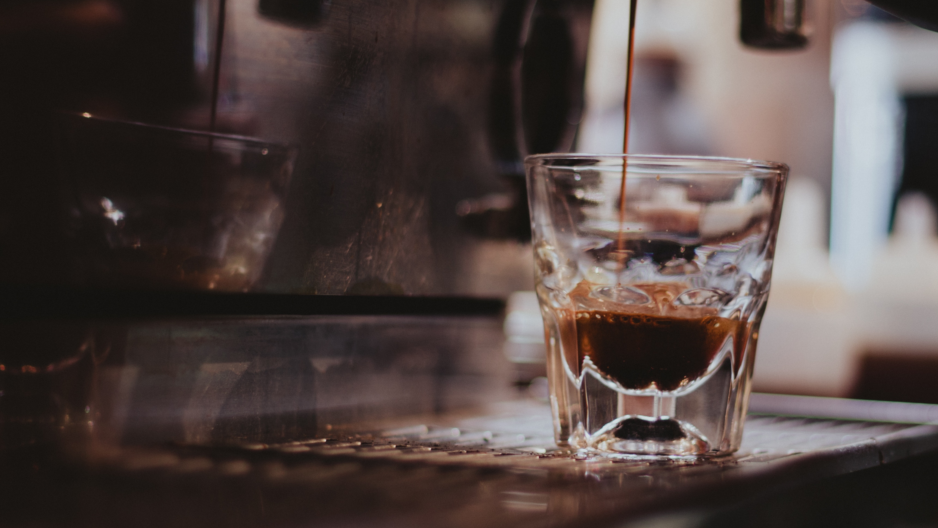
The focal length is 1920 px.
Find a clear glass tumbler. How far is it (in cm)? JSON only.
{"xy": [652, 298], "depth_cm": 53.7}
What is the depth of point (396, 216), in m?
0.611
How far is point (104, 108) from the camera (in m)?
0.525
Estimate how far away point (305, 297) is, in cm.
57.4
